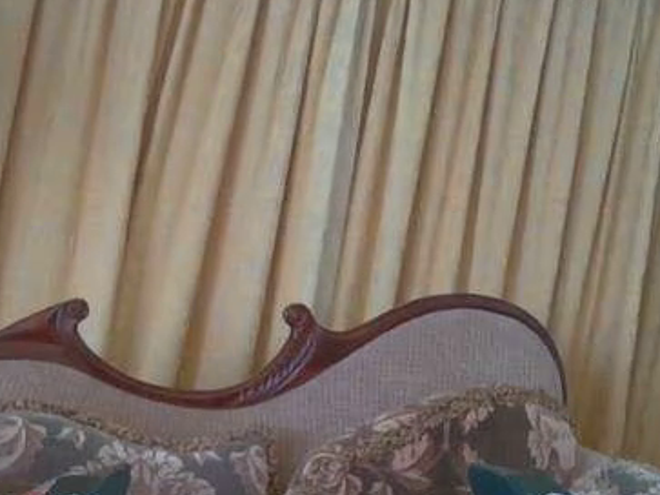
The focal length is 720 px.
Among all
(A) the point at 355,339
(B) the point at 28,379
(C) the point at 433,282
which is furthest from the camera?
(C) the point at 433,282

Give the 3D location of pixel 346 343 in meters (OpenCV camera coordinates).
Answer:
(0.041, 0.253, 1.892)

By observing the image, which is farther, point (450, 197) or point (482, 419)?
point (450, 197)

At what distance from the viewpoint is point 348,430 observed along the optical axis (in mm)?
1712

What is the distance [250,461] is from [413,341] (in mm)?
565

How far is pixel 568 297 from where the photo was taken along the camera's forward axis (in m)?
2.697

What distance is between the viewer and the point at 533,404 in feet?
5.688

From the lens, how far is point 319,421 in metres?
1.778

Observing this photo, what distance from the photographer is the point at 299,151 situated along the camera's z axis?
2397 millimetres

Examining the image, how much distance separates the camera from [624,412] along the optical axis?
2.668m

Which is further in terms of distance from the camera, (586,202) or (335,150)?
(586,202)

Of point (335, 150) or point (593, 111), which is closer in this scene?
point (335, 150)

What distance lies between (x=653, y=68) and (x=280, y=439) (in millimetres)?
2059

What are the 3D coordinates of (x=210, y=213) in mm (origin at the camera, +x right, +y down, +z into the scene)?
(-389, -107, 2307)

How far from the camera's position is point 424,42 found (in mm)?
2535

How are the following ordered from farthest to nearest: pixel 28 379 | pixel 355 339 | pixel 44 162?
pixel 44 162, pixel 355 339, pixel 28 379

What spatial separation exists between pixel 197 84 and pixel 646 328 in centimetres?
187.7

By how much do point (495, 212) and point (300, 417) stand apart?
1204mm

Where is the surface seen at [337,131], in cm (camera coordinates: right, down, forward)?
(1.8, -37.4, 240.3)

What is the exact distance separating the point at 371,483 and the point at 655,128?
6.248 ft

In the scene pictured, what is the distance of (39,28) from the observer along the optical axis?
2183 millimetres

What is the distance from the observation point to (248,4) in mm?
2366

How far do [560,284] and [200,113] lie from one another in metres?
1.415
